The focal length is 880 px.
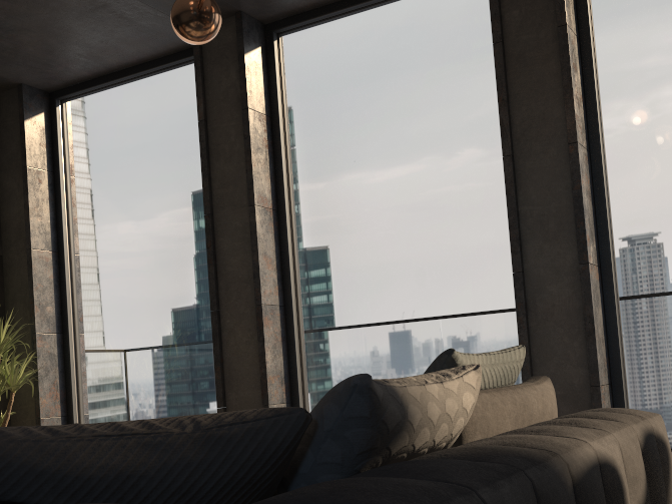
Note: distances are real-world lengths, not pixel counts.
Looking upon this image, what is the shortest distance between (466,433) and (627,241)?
3.04m

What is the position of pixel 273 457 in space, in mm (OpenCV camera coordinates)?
(-88, 291, 1234)

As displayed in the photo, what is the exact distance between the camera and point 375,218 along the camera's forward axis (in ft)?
17.4

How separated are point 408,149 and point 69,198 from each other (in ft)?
8.86

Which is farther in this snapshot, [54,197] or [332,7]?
[54,197]

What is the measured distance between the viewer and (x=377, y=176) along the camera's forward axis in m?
5.32

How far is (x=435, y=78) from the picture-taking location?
5.20 m

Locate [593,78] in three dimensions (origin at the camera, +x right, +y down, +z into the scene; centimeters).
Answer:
(133, -89, 473)

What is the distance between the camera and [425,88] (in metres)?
5.22

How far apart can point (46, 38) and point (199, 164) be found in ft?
4.05

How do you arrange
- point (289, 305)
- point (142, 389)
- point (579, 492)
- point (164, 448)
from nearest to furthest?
point (164, 448) < point (579, 492) < point (289, 305) < point (142, 389)

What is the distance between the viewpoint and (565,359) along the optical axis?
4.43m

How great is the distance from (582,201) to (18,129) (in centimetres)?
409

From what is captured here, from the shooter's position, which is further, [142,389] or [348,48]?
[142,389]

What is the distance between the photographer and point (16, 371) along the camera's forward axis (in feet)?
18.1

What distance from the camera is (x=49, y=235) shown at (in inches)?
252

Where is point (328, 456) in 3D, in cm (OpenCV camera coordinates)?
(-1, 30, 128)

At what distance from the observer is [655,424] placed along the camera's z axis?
2.26 metres

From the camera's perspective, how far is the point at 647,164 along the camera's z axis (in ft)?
15.1

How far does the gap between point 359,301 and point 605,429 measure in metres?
3.45

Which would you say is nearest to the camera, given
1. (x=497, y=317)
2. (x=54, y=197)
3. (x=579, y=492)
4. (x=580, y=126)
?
(x=579, y=492)

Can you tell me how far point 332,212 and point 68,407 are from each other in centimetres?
250

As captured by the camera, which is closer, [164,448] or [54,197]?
[164,448]
